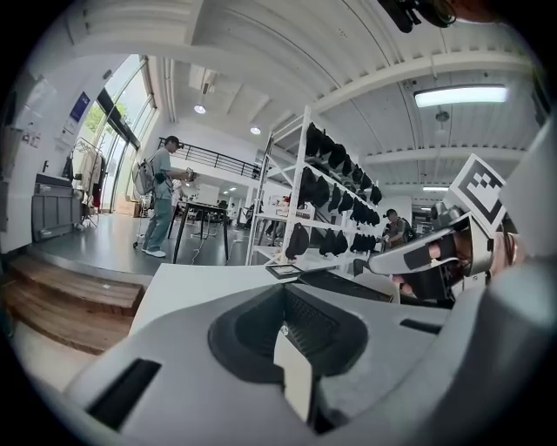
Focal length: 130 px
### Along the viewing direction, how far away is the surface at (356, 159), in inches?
Roughly 97.1 in from the viewpoint.

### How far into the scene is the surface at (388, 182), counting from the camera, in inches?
Around 146.8 in.

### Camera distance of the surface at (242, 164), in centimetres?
About 609.7 cm.

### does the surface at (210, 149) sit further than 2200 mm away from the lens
yes

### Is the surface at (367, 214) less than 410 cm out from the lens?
yes

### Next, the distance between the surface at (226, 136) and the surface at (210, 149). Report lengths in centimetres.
Around 102.1 cm.

